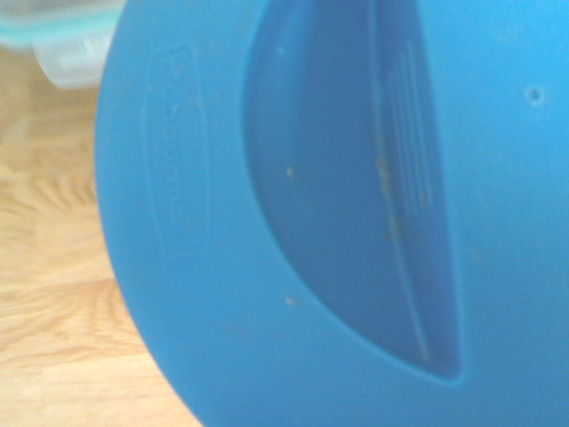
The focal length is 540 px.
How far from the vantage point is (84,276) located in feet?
1.167

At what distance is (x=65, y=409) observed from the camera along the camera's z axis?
1.124 feet

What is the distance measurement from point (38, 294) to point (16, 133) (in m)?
0.111

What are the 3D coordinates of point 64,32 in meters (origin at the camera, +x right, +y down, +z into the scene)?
(-0.122, -0.098, 0.301)

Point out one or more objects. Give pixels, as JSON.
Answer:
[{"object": "blue lid", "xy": [311, 223]}]

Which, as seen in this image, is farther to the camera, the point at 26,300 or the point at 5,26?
the point at 26,300

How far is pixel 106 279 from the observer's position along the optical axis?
35.5cm

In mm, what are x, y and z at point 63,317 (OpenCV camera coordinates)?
(-144, 70, 352)

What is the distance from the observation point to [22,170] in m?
0.367

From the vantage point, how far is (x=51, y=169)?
0.367m

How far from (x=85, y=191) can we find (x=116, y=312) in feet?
0.274

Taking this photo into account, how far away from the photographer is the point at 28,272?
356 millimetres

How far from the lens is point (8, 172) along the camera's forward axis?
0.367 m

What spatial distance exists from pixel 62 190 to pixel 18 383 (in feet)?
0.415

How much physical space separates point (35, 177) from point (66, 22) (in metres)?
0.115

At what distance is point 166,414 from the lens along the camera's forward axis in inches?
13.49

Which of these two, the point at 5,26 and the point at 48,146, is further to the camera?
the point at 48,146
